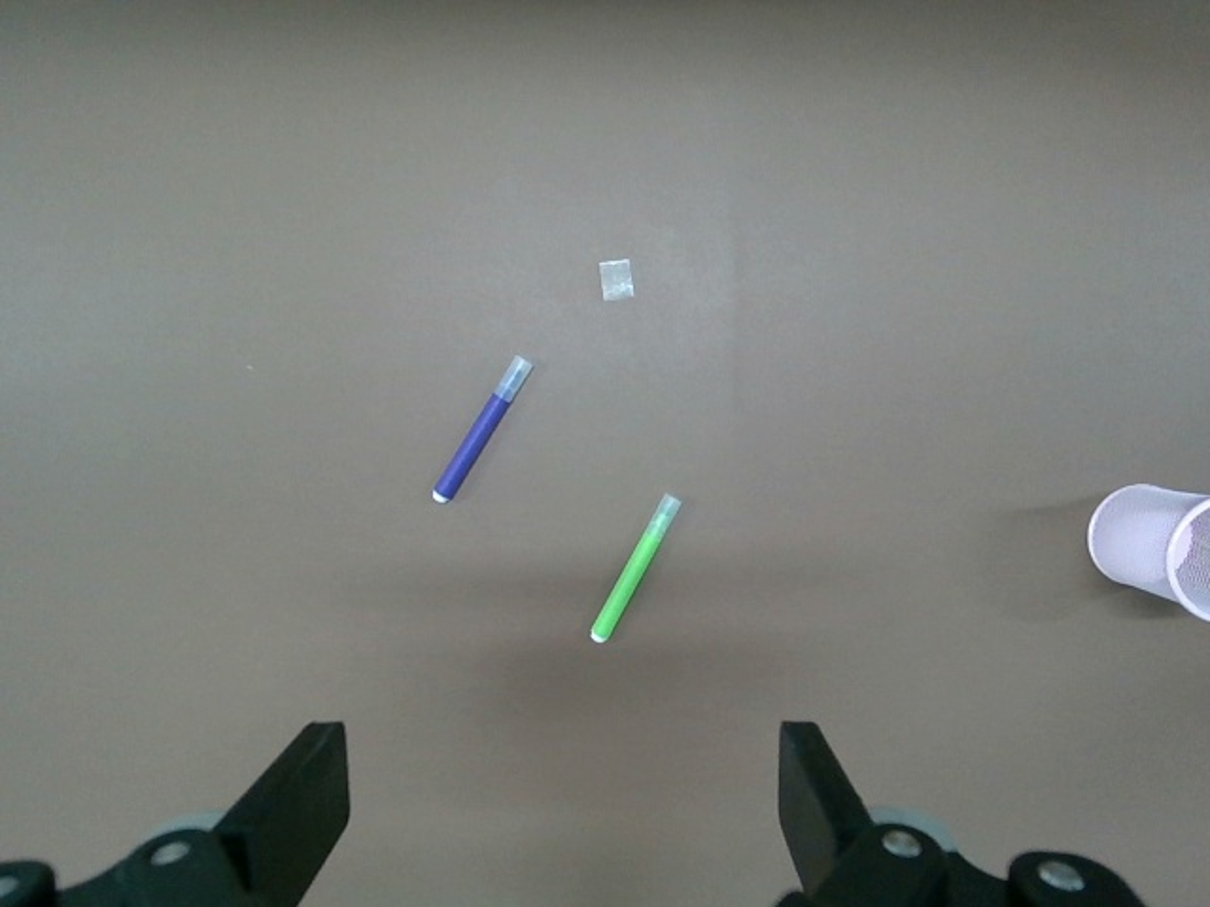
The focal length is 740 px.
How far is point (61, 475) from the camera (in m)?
0.595
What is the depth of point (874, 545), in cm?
58.2
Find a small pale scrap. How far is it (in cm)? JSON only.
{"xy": [615, 273], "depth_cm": 57.0}
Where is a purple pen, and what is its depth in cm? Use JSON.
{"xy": [477, 439], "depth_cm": 57.9}
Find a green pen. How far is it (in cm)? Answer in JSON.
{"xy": [639, 558], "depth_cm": 58.0}
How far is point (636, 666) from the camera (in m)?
0.595
